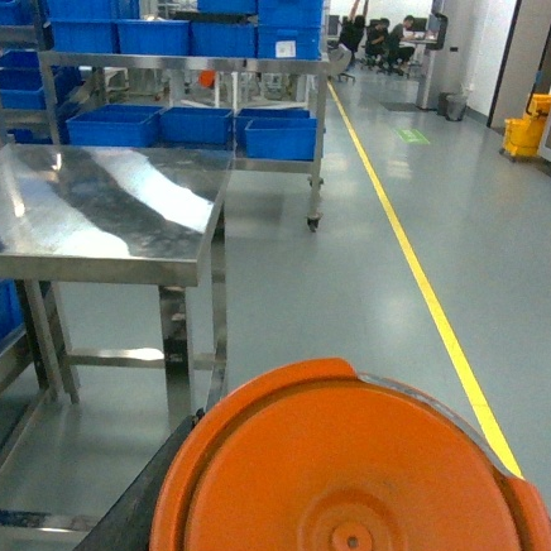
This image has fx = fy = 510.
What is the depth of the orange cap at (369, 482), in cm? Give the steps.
Actual size ≈ 4.8 cm
Edge pixels: (164, 482), (527, 482)
Apparent size = 527 - 164 = 363 px
Depth = focal length · actual size / apparent size = 510 · 4.8 / 363 = 6.7 cm
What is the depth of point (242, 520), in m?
0.07
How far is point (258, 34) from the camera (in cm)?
261.8
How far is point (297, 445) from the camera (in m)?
0.07
